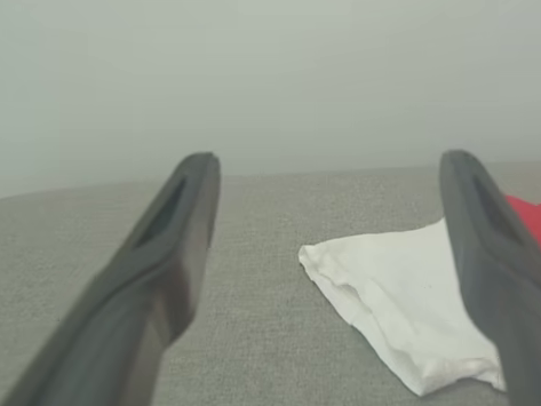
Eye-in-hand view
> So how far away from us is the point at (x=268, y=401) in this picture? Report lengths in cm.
28.5 cm.
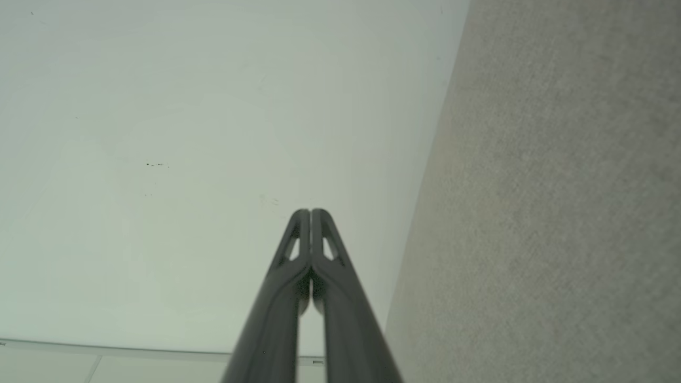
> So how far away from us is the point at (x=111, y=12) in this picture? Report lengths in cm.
46.9 cm.
